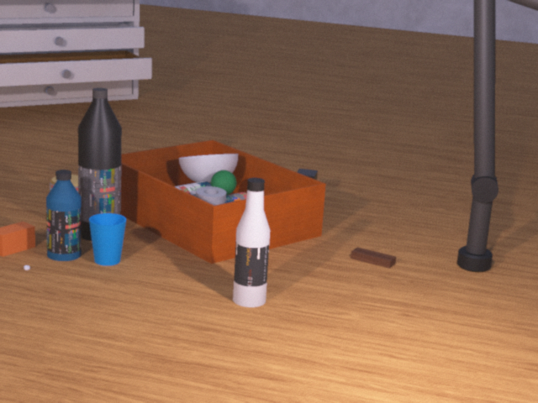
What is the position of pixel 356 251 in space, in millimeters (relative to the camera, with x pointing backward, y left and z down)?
(-2042, -181, 103)

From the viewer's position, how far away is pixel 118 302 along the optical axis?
1.776 meters

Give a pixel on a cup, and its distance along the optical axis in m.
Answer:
(107, 238), 1.907 m

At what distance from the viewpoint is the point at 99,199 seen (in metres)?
2.023

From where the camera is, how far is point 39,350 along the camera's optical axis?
158.7 cm

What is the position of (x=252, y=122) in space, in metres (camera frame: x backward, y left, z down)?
(-3.082, 0.051, -0.244)

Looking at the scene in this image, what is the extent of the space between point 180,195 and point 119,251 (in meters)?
0.176

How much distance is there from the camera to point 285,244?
82.51 inches

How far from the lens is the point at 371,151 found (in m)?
2.846

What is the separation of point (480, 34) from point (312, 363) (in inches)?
28.52

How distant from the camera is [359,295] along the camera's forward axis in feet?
6.136

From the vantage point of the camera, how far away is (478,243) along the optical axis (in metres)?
2.005

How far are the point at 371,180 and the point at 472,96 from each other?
4.057 feet

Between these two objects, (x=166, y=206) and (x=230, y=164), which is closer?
(x=166, y=206)

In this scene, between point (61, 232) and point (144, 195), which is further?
point (144, 195)

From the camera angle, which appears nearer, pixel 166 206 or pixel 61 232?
pixel 61 232

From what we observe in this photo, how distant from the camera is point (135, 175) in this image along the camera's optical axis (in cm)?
213.7
